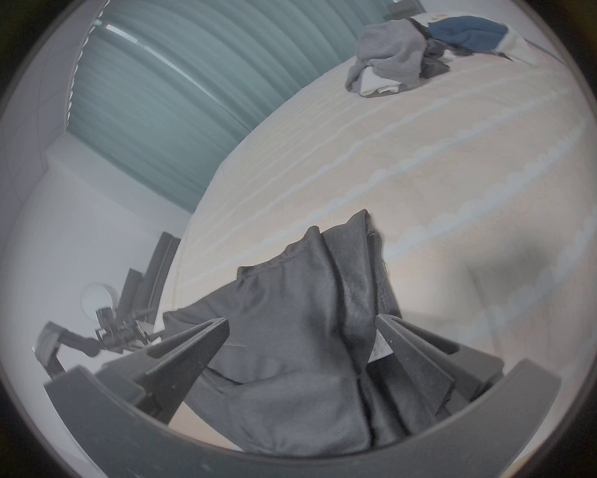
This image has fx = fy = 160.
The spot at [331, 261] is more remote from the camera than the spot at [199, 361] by 3.7 in.
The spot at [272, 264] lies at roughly 8.1 in from the camera.
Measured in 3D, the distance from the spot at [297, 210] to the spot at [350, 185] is 3.2 in.
